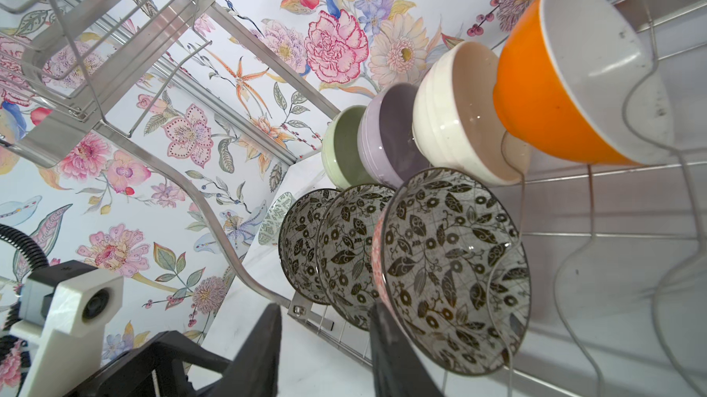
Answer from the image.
> Seen from the wrist camera, is moving the pale green bowl at column 340, row 148 toward the end patterned bowl at column 452, row 269 a move to the right or to the left?
Right
> Moving the pale green bowl at column 340, row 148 toward the end patterned bowl at column 452, row 269: up or down, as seen in the picture?
Down
> If the pale green bowl at column 340, row 148 were pushed to the end patterned bowl at column 452, row 269, would it move closer to the viewer or farther from the viewer?
Closer
